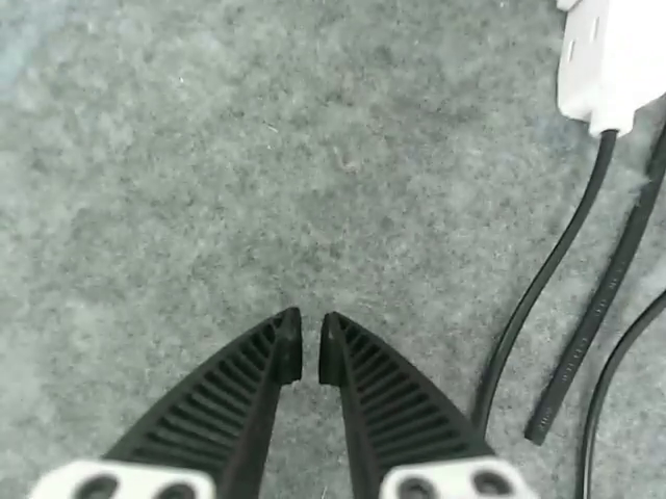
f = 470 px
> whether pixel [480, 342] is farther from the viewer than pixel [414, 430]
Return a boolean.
true
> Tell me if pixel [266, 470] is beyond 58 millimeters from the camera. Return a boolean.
true
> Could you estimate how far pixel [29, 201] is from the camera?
132 millimeters
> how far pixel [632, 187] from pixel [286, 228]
108 millimeters
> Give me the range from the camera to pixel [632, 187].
148 millimeters
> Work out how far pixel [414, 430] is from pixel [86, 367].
93 millimeters
